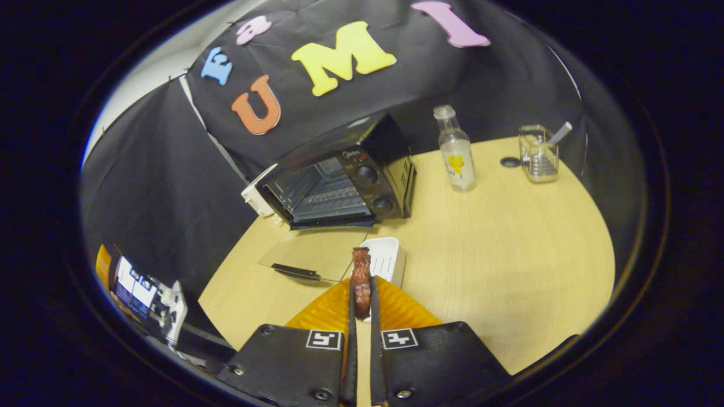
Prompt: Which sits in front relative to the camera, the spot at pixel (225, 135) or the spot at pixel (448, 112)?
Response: The spot at pixel (448, 112) is the nearer one.

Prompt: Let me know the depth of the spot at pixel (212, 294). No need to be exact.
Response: The spot at pixel (212, 294) sits about 48 centimeters away.

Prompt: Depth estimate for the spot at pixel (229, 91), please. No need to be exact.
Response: It's about 61 centimeters away.

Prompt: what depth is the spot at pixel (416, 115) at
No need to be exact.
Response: 56 centimeters or so.

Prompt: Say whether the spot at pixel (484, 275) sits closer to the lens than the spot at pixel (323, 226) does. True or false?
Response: True.

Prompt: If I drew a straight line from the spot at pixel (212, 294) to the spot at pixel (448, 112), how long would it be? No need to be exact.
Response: Approximately 96 centimeters.

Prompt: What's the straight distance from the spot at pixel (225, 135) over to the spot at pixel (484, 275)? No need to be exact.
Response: About 121 centimeters apart.

